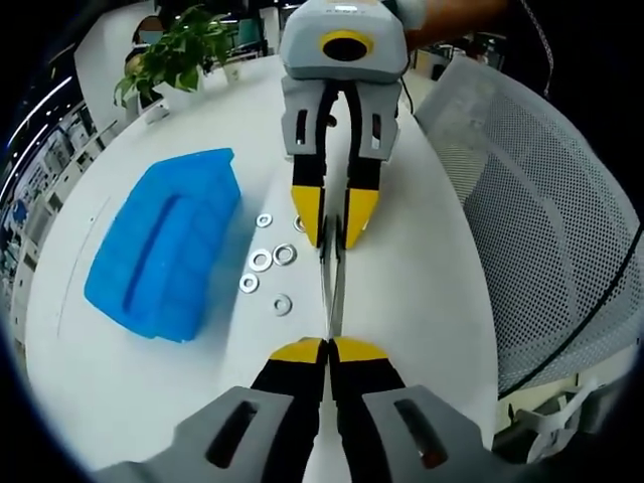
Question: which is nearer, the spot at pixel (163, 288) or the spot at pixel (341, 321)
Answer: the spot at pixel (163, 288)

Question: the depth at the spot at pixel (481, 351)? In cm, please.
Answer: 11.2 centimetres

Question: Which one is closer up, the spot at pixel (266, 94) or the slim metal tweezers near (331, 293)?
Answer: the slim metal tweezers near (331, 293)

